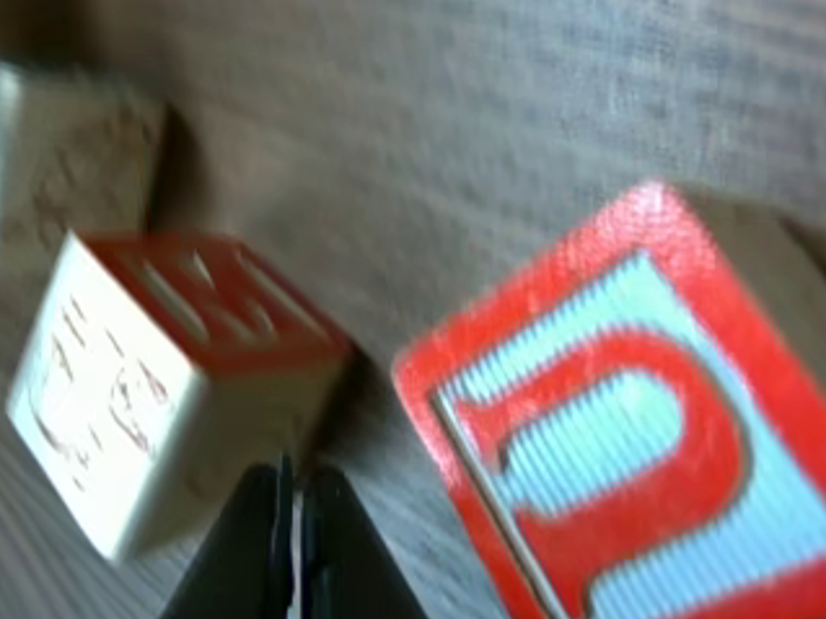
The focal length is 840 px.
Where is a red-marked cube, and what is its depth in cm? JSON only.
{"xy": [185, 361], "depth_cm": 9.4}
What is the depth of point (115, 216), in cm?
13.9
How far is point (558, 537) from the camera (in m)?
0.064
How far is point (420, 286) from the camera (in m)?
0.109
